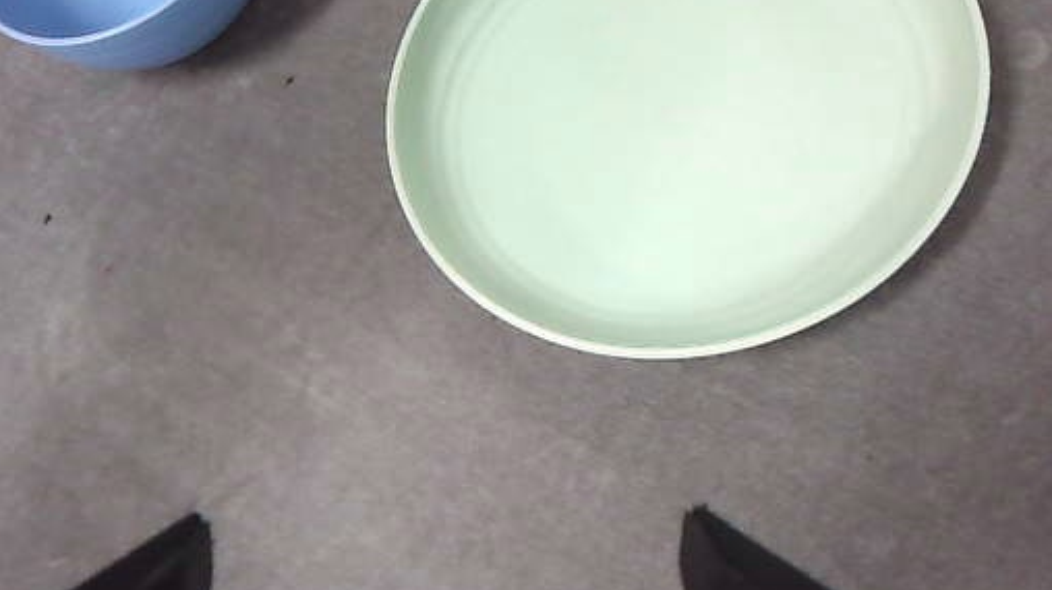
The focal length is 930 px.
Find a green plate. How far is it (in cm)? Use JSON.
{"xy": [688, 94], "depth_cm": 34.2}
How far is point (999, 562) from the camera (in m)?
0.27
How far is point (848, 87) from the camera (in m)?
0.32
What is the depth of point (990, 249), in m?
0.30
